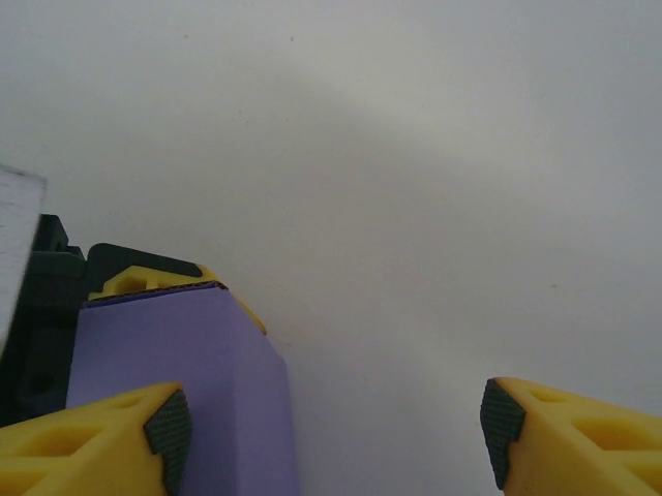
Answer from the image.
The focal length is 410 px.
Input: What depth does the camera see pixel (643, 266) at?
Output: 18.7cm.
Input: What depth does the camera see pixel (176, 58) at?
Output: 29.1cm.
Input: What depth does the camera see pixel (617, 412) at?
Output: 7.2cm.
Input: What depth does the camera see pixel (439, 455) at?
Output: 17.6cm.
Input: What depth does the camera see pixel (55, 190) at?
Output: 26.8cm.
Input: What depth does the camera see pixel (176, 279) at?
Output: 14.1cm.
